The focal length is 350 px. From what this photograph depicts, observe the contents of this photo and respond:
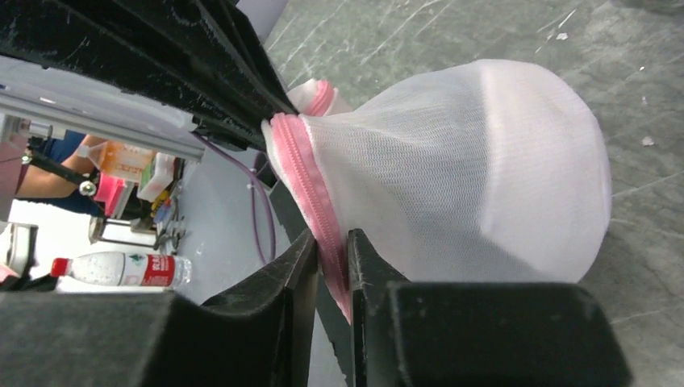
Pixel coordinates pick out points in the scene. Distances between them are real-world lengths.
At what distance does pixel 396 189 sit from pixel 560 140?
7.8 centimetres

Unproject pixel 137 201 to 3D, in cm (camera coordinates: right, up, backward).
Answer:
(-85.2, -3.7, -140.3)

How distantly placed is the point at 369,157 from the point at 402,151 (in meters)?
0.014

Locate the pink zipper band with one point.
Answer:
[302, 165]

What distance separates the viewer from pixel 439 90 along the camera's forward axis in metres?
0.162

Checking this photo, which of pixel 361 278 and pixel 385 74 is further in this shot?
pixel 385 74

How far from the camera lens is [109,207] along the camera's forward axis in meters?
1.342

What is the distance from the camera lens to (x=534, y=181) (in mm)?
147

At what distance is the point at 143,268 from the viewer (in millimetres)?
674

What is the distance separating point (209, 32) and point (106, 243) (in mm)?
3117

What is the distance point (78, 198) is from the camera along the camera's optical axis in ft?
4.363

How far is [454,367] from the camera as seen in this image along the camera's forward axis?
2.9 centimetres

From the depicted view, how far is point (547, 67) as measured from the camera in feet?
0.960

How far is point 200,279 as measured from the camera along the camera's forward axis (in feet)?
2.276

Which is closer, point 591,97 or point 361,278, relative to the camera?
point 361,278

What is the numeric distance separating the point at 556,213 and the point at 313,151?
111 millimetres

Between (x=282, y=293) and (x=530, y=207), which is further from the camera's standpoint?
(x=530, y=207)

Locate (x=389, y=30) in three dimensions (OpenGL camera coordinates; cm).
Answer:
(5.3, 20.5, -44.3)
